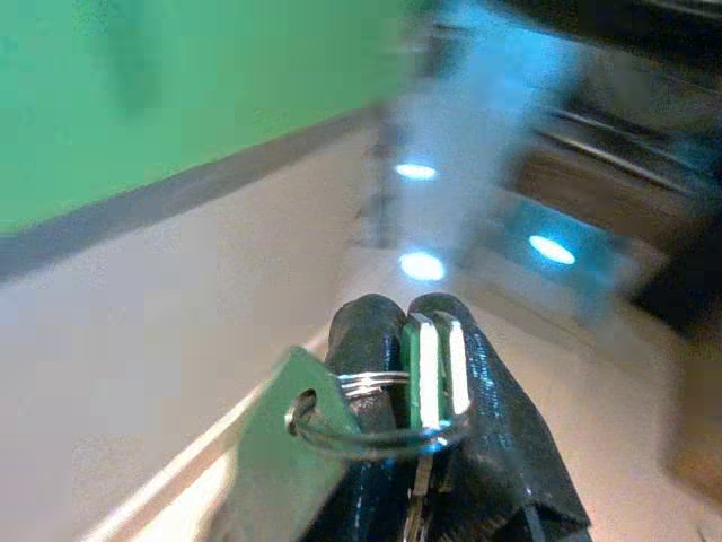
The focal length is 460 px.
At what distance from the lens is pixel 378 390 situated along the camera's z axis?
67 millimetres

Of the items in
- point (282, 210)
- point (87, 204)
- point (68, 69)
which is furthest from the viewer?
point (282, 210)

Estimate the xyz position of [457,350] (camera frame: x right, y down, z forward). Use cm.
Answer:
(1.3, 1.2, 6.8)

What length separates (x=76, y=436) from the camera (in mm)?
477

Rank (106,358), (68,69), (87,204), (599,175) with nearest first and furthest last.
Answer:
(68,69) → (87,204) → (106,358) → (599,175)

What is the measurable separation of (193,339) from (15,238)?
0.291 m

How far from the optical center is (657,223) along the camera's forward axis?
98.5cm

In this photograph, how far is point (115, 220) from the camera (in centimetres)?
36.1

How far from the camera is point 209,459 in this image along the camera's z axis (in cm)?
80.1

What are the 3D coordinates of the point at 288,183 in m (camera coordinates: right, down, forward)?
(-0.097, -0.109, 0.557)

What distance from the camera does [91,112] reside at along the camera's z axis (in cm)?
28.0

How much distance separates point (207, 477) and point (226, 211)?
56.4 centimetres

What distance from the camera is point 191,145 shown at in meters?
0.361

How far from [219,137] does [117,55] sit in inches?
4.48

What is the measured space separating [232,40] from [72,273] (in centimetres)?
21.9

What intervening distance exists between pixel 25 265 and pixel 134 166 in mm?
101

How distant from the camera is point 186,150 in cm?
36.0

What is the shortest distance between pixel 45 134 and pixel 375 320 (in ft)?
0.918

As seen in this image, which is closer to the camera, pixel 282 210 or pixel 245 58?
pixel 245 58

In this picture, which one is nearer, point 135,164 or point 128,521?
point 135,164

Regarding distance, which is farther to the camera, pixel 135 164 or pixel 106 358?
pixel 106 358

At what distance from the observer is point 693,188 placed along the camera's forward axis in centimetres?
95.5

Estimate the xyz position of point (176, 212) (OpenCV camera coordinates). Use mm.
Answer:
(-175, -55, 416)
